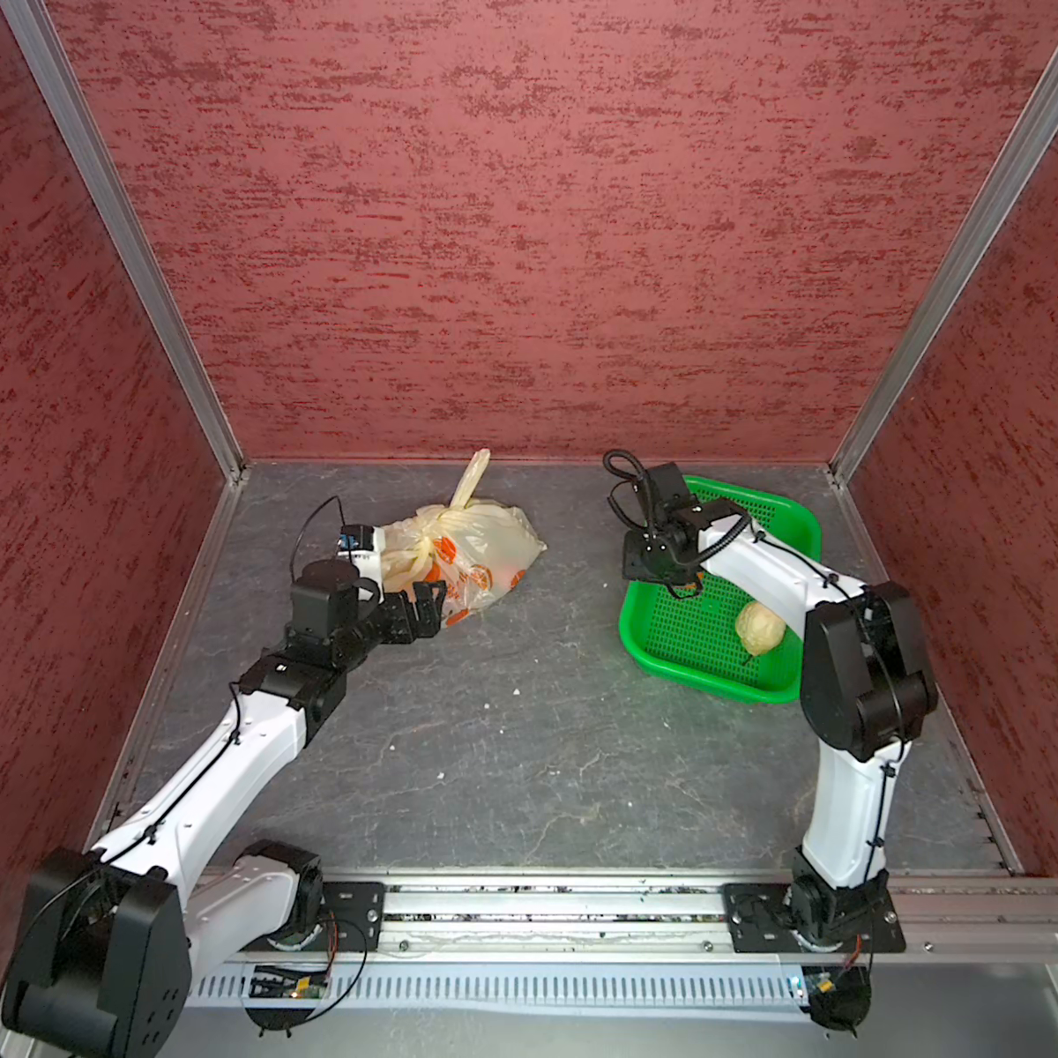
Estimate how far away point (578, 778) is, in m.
0.862
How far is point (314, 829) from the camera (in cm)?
82.0
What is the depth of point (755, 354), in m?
1.083
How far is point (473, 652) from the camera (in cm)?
98.4
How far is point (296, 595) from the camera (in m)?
0.619
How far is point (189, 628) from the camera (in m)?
1.034
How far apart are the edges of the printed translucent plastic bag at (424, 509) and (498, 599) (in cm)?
18.2
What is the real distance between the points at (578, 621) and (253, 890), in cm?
58.7
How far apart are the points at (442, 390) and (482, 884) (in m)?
0.771
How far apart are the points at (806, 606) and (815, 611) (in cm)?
3.8
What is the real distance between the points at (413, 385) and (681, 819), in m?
0.802
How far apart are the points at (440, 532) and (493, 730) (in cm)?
30.0
